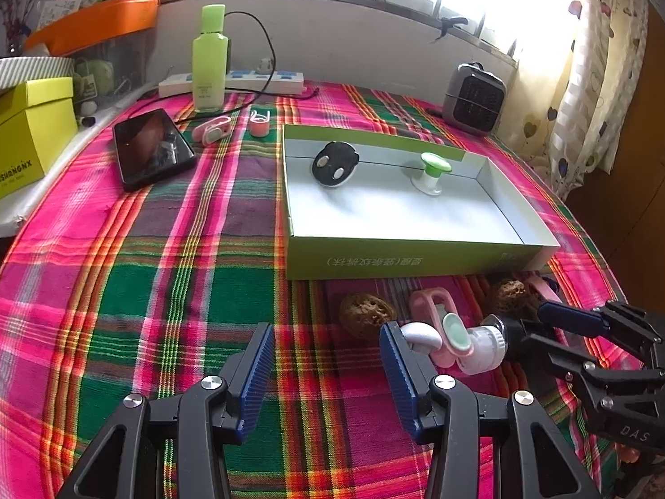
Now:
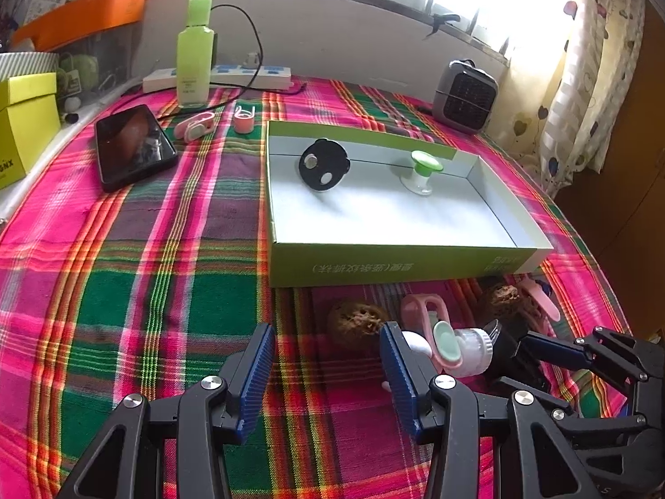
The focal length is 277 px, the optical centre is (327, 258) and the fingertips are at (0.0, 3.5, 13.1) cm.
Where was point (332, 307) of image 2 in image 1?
[344, 300]
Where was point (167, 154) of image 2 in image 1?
[183, 157]
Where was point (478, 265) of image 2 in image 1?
[486, 261]
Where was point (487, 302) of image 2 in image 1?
[494, 296]
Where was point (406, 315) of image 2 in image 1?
[414, 308]
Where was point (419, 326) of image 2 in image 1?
[428, 318]
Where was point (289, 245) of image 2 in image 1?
[302, 238]
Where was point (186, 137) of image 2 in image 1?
[204, 140]
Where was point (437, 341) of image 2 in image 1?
[447, 332]
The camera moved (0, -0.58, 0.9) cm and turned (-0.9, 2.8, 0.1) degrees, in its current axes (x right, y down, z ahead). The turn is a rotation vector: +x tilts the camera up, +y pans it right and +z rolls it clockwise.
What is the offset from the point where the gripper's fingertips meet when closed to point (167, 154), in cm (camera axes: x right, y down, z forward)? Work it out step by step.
Same point in image 1: (183, 157)
Lens distortion: too large to triangulate
Depth ≈ 19.9 cm
Right of the camera ≈ -13.9 cm
Down from the camera ≈ -9.1 cm
Offset = (right, down, depth) - fingertips = (-13.9, -9.1, 19.9) - (0.0, 3.5, 13.1) = (-13.9, -12.6, 6.8) cm
Between the fingers? no
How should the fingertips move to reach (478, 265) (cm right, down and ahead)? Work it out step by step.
Same point in image 1: (486, 261)
Lens distortion: too large to triangulate
Depth ≈ 17.3 cm
Right of the camera ≈ 10.6 cm
Down from the camera ≈ 0.5 cm
Offset = (right, down, depth) - fingertips = (10.6, 0.5, 17.3) - (0.0, 3.5, 13.1) = (10.6, -3.0, 4.2) cm
Between the fingers? no
